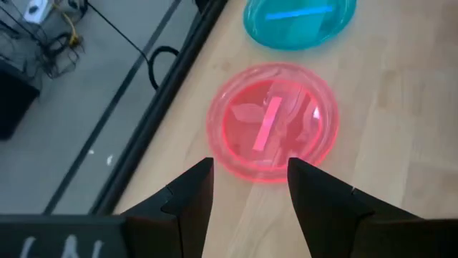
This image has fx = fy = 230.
Operator: What distance is the translucent pink plate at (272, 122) from the robot's fingertips? Reply in plain English.
Robot: About 17.6 centimetres straight-line.
